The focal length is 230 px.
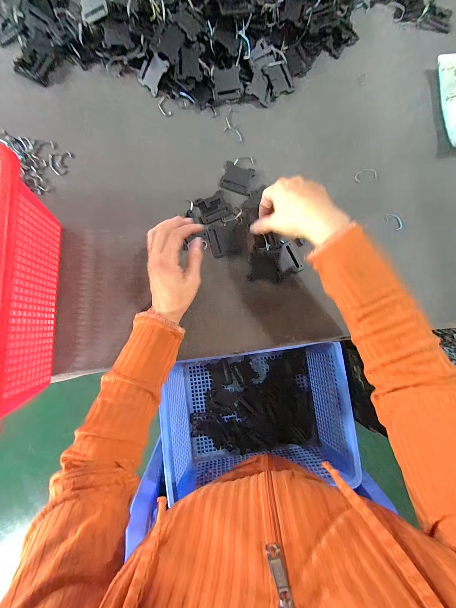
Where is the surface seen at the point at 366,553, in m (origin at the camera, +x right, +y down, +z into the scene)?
(0.096, 0.172, 0.161)

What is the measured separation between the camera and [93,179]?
1.207 ft

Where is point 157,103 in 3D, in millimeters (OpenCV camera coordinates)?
(-117, -334, 388)

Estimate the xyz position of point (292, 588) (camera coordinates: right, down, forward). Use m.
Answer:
(0.042, 0.182, 0.149)

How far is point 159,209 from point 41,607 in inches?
16.20

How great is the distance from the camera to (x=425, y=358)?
0.236 meters

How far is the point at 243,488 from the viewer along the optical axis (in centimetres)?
24.5

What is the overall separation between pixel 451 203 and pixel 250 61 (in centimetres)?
40.7

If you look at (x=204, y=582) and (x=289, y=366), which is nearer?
(x=204, y=582)

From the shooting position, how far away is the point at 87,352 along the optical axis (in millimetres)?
343

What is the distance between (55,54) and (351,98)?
0.500 metres

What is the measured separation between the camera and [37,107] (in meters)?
0.380

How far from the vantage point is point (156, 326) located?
30.1cm

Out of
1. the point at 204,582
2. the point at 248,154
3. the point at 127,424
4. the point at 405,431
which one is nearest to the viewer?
the point at 204,582

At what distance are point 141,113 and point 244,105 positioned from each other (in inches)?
6.76

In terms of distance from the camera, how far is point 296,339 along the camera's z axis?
355 mm

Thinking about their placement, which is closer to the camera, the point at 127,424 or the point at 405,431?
the point at 405,431

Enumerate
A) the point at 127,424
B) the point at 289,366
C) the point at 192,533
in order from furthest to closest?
the point at 289,366 → the point at 127,424 → the point at 192,533

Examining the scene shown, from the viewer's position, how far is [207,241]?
0.365 meters

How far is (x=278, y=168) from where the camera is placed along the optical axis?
38.9 centimetres

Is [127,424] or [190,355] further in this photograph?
[190,355]

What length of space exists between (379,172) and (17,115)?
0.603m

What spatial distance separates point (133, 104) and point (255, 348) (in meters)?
0.448
